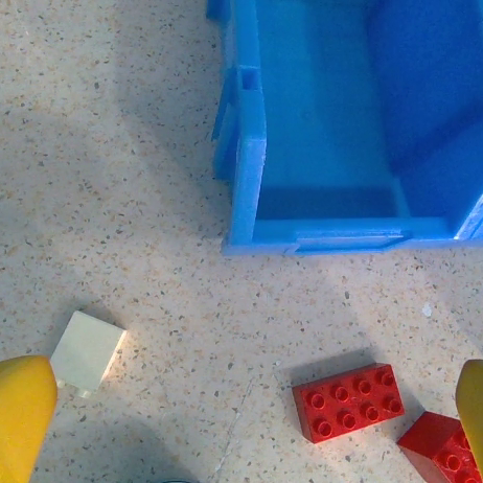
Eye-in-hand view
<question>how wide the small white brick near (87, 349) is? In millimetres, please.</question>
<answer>33 millimetres.</answer>
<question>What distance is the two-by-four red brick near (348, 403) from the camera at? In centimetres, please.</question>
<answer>25 centimetres.</answer>
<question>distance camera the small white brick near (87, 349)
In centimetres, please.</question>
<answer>23 centimetres.</answer>
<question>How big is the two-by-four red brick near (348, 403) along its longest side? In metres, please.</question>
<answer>0.07 metres.</answer>
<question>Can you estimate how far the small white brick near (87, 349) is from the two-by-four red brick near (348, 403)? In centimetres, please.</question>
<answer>16 centimetres.</answer>
